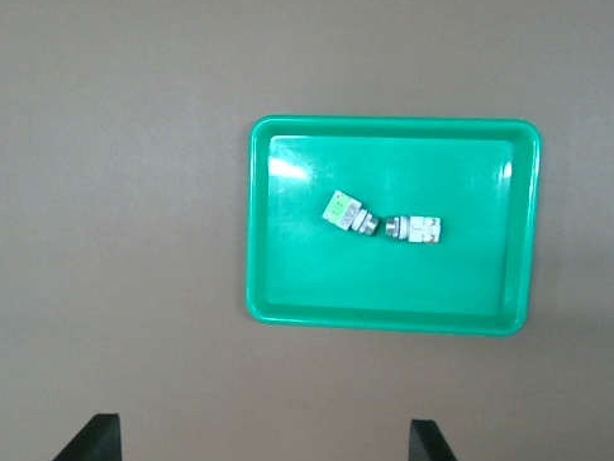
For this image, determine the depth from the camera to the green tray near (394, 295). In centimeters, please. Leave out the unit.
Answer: 61.2
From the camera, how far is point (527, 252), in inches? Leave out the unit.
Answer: 22.7
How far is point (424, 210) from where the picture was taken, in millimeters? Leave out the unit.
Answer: 604
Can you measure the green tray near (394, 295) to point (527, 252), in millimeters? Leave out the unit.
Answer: 162
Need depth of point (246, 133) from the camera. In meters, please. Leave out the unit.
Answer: 0.617
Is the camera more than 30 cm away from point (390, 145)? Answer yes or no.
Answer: yes
